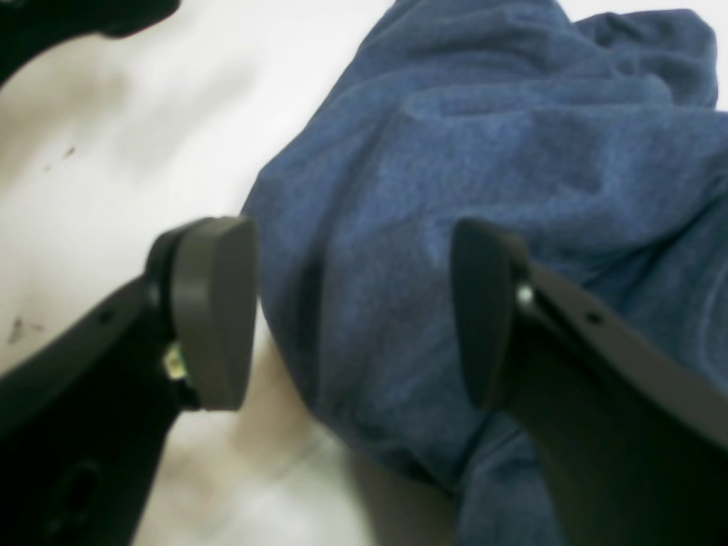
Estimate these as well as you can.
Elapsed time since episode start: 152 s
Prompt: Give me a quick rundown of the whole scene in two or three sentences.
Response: A piece of dark blue fabric lies crumpled on a pale, whitish surface. Two dark gripper fingers reach in from the bottom corners, out of focus. Another dark, blurry shape is visible in the upper left corner.

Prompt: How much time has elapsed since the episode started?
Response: 152 s

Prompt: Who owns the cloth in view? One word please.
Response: Unknown

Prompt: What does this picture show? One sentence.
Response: It's a close-up of rumpled blue cloth on a light surface, with a gripper's dark fingers in the foreground.

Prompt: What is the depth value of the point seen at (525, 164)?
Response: About 19.6 centimeters.

